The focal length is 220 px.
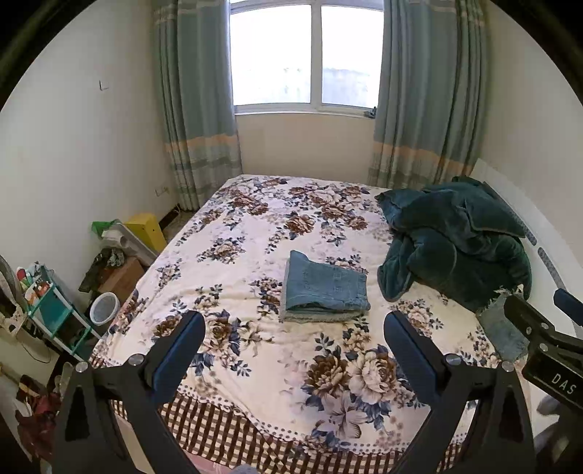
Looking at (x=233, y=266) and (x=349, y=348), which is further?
(x=233, y=266)

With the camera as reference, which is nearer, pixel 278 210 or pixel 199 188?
pixel 278 210

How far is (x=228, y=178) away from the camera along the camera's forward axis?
6.374ft

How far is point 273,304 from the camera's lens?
0.807 metres

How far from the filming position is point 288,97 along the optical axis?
1535mm

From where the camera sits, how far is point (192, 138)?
1.665 m

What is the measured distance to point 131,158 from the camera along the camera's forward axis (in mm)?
1440

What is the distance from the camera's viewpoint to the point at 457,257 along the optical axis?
72.6 cm

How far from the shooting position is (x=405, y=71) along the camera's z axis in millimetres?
1003

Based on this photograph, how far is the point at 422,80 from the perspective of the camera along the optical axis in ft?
3.331

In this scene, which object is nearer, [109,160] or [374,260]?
[374,260]

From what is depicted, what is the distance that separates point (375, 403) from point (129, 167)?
220.3cm

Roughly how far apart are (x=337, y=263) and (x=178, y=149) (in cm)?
179.6

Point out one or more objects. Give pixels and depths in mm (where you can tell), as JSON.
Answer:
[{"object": "teal shelf", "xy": [47, 302]}, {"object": "yellow box", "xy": [145, 229], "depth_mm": 1485}, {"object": "white bin", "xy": [104, 308], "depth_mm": 1056}]

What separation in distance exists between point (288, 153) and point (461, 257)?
1481mm

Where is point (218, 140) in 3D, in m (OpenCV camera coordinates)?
(-0.643, -0.922, 1.710)

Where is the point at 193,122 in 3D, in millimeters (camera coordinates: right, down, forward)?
(-851, -1075, 1578)

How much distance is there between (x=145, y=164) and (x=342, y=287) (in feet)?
6.450
